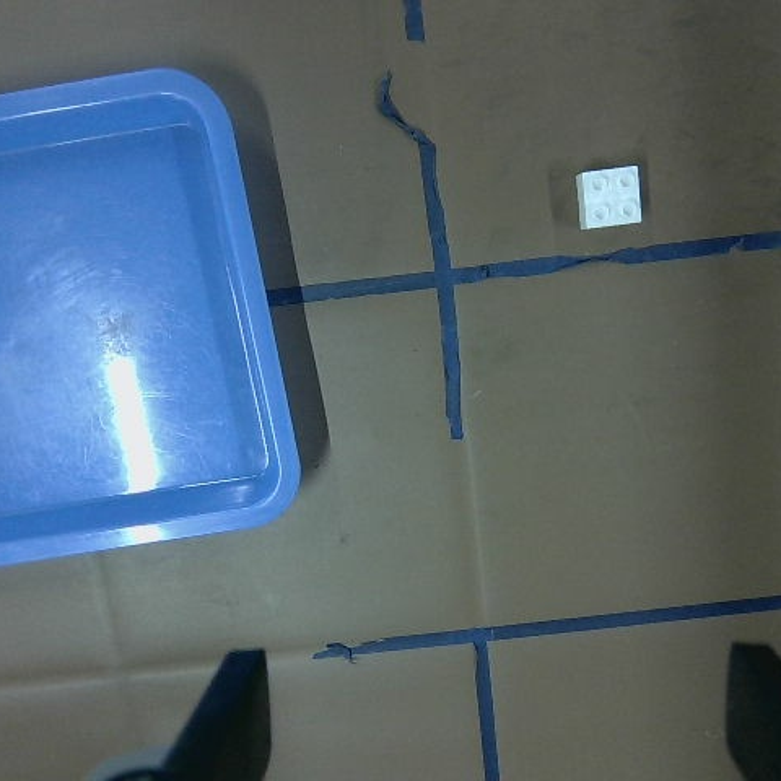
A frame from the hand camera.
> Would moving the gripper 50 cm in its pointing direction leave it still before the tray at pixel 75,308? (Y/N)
N.
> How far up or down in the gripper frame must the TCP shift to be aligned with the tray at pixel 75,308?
Up 7.4 cm.
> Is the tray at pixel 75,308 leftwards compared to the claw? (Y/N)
Y.
